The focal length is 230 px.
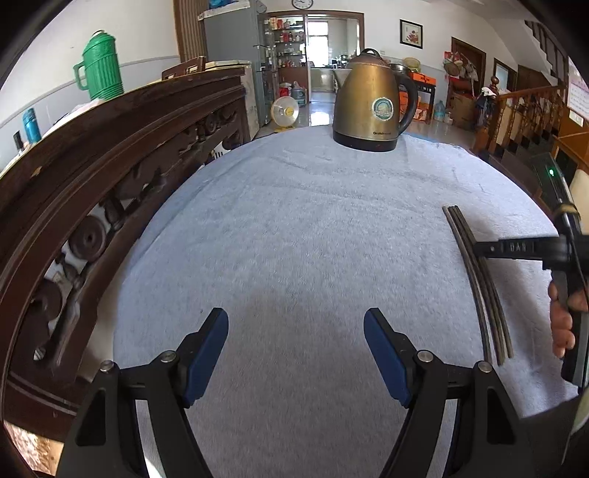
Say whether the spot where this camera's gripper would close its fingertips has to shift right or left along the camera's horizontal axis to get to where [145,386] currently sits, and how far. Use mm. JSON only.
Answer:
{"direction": "left", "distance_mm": 52}

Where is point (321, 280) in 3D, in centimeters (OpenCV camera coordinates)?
(2.6, 2.7, 21.6)

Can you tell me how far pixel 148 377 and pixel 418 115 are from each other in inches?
171.12

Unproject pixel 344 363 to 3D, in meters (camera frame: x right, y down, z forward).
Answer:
(0.040, 0.087, 0.161)

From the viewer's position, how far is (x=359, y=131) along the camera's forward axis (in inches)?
16.02

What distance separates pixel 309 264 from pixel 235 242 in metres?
0.091

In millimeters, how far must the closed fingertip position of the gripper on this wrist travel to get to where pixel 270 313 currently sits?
71

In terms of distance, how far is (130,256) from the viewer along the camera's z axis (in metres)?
0.259

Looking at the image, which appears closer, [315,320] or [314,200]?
[315,320]

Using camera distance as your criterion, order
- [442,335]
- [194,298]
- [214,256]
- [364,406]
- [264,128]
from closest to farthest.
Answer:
[364,406] → [442,335] → [194,298] → [214,256] → [264,128]

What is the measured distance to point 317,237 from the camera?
0.256m

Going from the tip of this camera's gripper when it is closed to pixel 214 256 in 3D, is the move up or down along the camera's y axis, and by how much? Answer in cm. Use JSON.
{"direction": "up", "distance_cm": 3.0}

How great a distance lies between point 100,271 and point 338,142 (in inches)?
20.14

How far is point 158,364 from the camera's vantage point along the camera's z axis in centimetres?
6.8

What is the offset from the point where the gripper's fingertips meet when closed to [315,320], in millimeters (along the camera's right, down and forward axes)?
(19, 24, 57)

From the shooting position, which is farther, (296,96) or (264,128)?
(296,96)

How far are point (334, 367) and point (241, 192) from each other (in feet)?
0.901

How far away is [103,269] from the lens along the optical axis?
0.222 metres

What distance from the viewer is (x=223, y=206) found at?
30.9 cm

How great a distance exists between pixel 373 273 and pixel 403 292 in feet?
0.119

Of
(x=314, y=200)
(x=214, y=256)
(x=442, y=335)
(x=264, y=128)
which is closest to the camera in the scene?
(x=442, y=335)

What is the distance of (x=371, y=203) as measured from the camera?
11.68 inches

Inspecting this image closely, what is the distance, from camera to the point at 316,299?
0.664 feet

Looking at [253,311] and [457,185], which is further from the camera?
[457,185]

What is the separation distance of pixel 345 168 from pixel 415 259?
0.214 metres

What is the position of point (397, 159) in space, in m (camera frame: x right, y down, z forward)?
(0.211, -0.189, 0.399)

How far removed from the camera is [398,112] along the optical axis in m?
0.382
